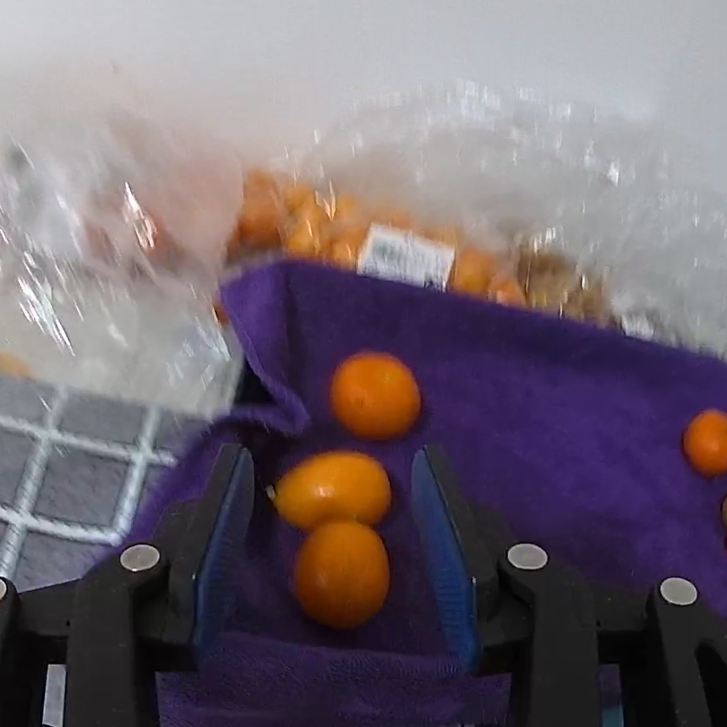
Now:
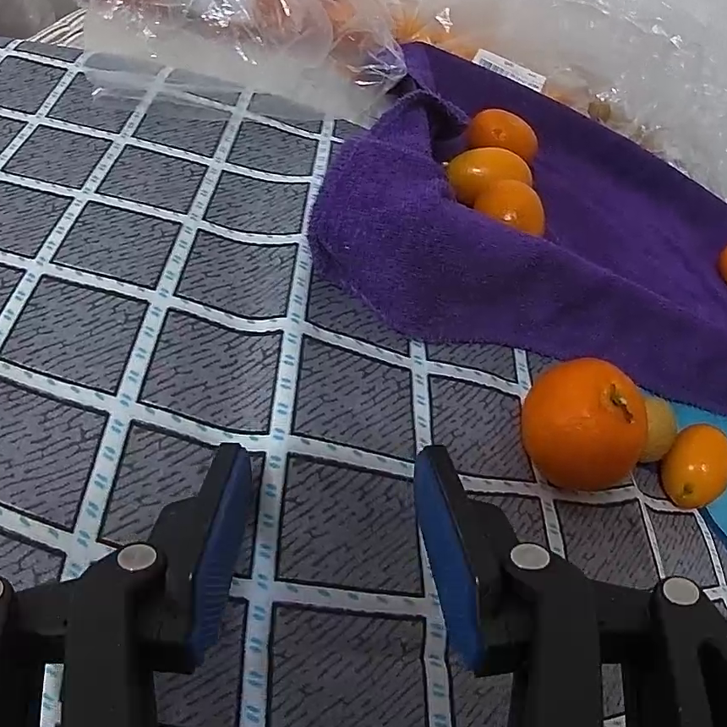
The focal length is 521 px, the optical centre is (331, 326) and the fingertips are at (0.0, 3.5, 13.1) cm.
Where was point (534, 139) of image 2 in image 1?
[414, 392]
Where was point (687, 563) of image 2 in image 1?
out of view
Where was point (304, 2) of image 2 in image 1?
[128, 245]
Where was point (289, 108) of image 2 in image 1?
[106, 411]
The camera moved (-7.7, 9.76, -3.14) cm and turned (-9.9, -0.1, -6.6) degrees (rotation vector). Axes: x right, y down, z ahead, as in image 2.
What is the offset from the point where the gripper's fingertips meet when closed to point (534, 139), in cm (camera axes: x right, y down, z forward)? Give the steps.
Match in image 1: (414, 392)
Lens distortion: too large to triangulate
Depth ≈ 25.9 cm
Right of the camera ≈ 11.2 cm
Down from the camera ≈ -10.3 cm
From the fingertips = (right, down, depth) − fingertips = (11.2, -10.3, 25.9) − (0.0, 3.5, 13.1) = (11.2, -13.8, 12.8) cm
If I closed now, would that point be between the fingertips? no
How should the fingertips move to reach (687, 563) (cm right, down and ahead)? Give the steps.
Match in image 1: out of view, so can't triangulate
Depth ≈ 13.9 cm
Right of the camera ≈ 12.7 cm
Down from the camera ≈ 8.5 cm
From the fingertips = (right, down, depth) − fingertips = (12.7, 8.5, 13.9) − (0.0, 3.5, 13.1) = (12.7, 5.0, 0.8) cm
If I closed now, would that point be between the fingertips? no
